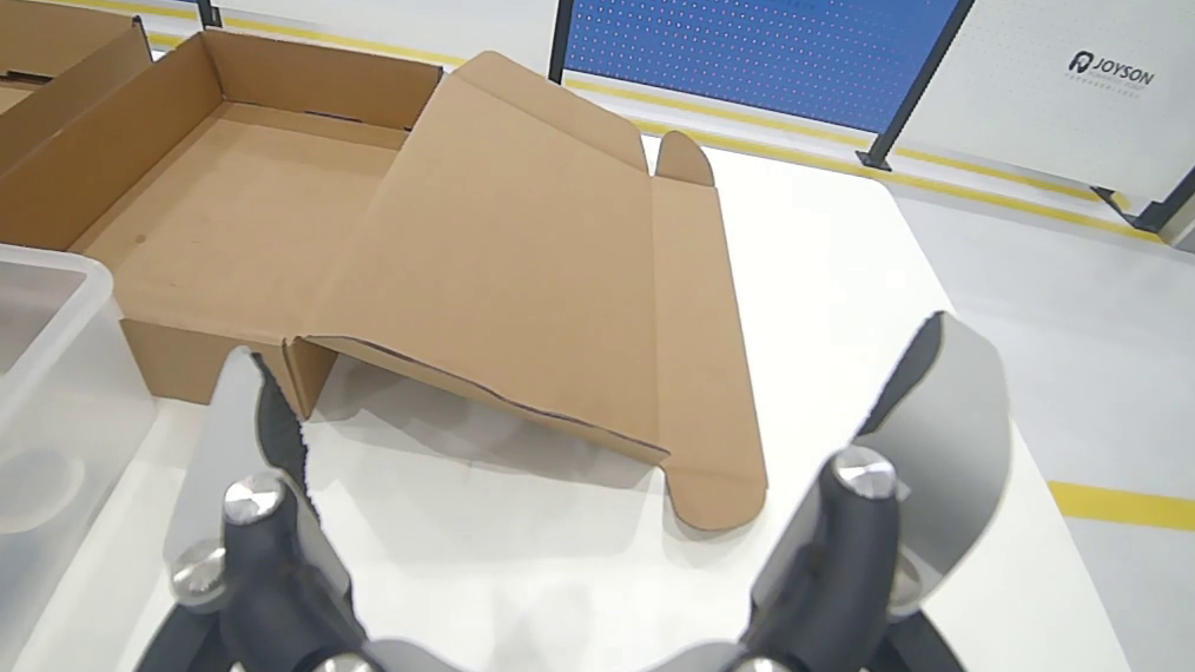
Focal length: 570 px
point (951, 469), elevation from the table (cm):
22.0
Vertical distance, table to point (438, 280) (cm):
5.7
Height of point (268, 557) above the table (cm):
20.3
